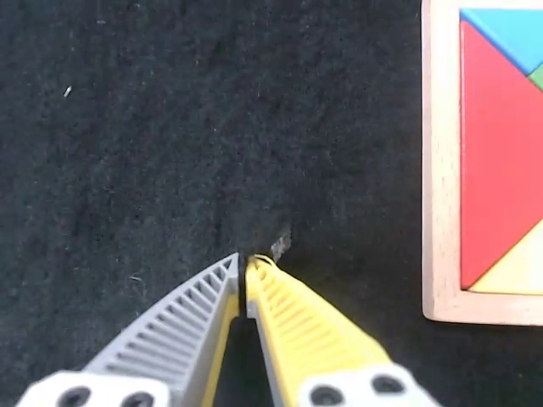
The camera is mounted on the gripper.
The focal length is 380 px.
Would pixel (232,382) be more than 0.1 m from the camera in this shot? True or false? True.
Answer this for the image: pixel (403,387) closer to the camera than the wooden tray seen at (439,170)? True or false? True.
Identify whichever of pixel (275,337) and pixel (203,203) lies farther from the camera. It would be pixel (203,203).
What's the distance to pixel (378,125) from the camera position? The camera is 0.141 m from pixel (378,125).
Along the viewing direction, how far away is pixel (246,376)? Looks like 0.132 m.
